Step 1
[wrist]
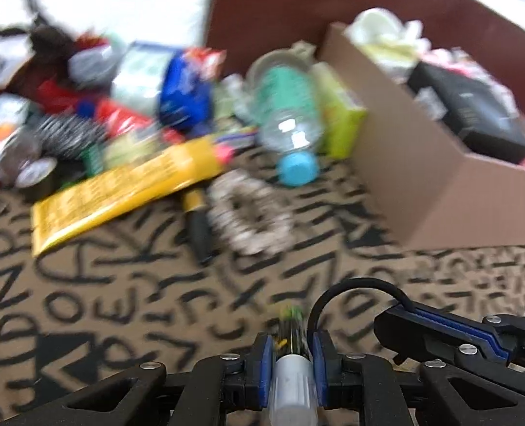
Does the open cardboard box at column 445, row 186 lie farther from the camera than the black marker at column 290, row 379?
yes
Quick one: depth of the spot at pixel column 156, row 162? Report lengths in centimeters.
26.6 centimeters
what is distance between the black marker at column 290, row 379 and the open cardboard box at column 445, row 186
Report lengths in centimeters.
21.9 centimeters
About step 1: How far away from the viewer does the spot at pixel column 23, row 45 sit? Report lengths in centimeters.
35.2 centimeters
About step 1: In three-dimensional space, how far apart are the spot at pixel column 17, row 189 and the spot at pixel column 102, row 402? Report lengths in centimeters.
27.3 centimeters
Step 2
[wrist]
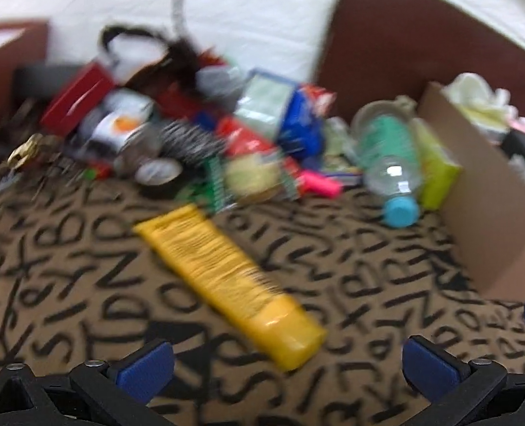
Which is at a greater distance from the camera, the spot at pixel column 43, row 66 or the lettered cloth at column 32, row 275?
the spot at pixel column 43, row 66
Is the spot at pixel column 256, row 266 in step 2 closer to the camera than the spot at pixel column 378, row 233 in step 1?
yes
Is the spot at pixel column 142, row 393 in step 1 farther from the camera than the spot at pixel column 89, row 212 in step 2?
no
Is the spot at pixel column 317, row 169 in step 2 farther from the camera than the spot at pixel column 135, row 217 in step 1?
yes
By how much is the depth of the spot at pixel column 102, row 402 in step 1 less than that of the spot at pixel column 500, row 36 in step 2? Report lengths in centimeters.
33.8 centimeters
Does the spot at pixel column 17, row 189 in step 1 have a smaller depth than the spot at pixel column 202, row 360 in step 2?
no
